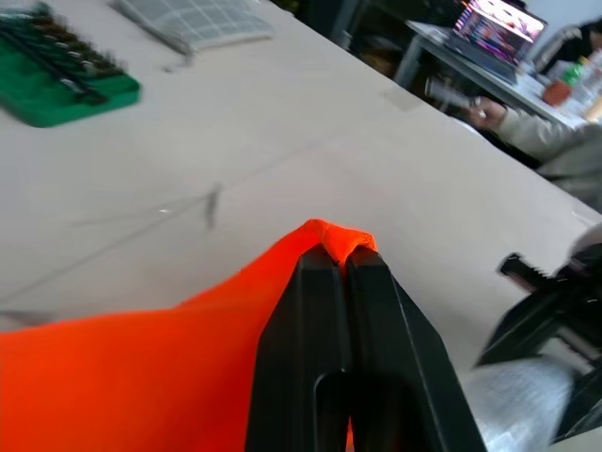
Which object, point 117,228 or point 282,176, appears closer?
point 117,228

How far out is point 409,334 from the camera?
6.3 cm

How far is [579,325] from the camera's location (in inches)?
7.22

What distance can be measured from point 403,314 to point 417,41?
5.275 feet

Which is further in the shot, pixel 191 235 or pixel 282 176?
pixel 282 176

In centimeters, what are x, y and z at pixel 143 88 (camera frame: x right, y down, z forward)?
(-16.0, -14.1, 37.4)

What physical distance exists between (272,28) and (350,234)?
61.3cm

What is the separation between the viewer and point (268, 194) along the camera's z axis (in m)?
0.33

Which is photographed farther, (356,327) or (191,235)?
(191,235)

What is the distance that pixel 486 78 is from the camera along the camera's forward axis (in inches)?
51.58

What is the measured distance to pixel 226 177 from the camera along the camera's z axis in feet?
1.05

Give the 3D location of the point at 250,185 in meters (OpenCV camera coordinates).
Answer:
(-0.044, -0.037, 0.327)

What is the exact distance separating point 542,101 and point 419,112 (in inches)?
38.29

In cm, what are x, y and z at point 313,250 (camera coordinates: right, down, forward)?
(0.3, 0.5, 8.4)

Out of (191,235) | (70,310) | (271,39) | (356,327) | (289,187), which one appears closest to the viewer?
(356,327)

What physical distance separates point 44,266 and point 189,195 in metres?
0.11

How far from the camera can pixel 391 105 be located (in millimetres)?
602

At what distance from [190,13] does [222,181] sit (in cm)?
31.6

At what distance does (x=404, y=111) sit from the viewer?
60.3cm

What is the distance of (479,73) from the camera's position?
52.11 inches

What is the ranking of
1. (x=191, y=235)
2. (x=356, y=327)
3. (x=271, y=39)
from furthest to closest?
(x=271, y=39) → (x=191, y=235) → (x=356, y=327)

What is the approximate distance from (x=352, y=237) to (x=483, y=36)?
173.3cm

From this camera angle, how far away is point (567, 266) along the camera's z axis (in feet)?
0.69
